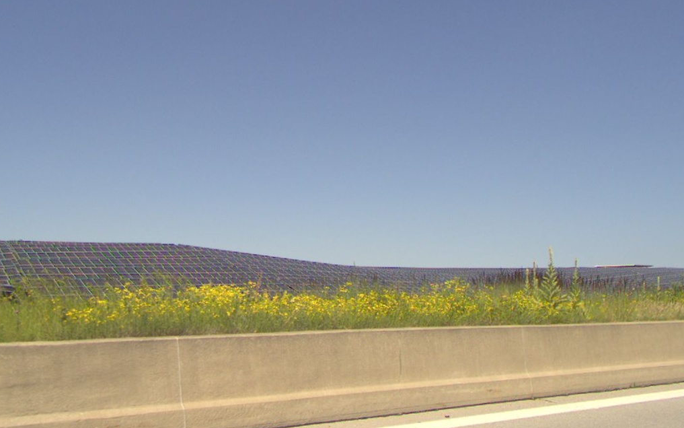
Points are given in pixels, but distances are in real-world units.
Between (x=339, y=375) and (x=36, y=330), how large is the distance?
317 cm

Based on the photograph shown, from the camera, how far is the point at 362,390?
7212 mm

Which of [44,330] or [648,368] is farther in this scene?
[648,368]

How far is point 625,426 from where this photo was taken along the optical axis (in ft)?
23.6

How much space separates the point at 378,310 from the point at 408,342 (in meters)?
0.71

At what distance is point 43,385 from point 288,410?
2.48 metres

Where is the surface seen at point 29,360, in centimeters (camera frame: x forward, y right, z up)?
(517, -261, -116)

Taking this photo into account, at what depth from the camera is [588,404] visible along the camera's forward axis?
8497mm

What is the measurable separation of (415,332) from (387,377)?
70 cm

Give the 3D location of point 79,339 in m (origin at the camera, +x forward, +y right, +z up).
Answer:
(5.59, -2.35, -1.06)

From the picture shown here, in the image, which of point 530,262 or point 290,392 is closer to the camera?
point 290,392

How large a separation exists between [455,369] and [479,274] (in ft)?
14.1

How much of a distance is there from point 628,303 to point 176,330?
27.7 ft

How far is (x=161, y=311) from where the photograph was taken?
21.2 feet

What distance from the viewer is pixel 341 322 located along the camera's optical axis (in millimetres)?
7569

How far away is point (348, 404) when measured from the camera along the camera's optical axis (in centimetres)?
707

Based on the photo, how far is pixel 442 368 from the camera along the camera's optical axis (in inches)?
320

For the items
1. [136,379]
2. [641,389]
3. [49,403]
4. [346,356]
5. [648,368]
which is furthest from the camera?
[648,368]

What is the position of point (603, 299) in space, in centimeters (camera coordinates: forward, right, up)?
(1208, 442, -144)

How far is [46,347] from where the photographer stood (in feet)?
17.1

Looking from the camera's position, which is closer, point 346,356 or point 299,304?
point 346,356

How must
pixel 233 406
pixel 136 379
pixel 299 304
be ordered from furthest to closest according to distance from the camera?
1. pixel 299 304
2. pixel 233 406
3. pixel 136 379

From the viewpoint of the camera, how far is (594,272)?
1234 centimetres
